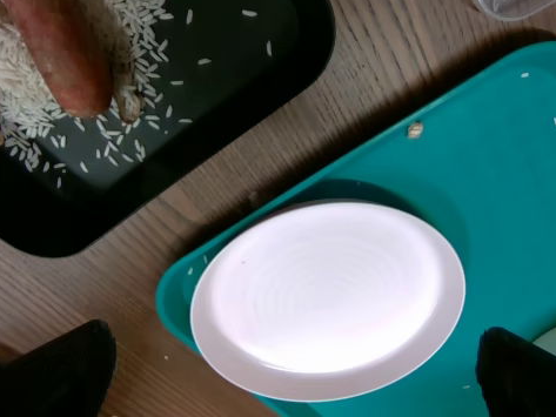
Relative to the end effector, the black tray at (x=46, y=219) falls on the left.
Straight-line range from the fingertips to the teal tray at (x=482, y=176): 8 in.
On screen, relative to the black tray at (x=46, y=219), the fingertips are lower.
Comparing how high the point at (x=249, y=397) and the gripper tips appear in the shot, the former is lower.
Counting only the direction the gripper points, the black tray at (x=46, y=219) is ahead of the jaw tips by 4 in.
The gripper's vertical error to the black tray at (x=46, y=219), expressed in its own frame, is 1 in down.
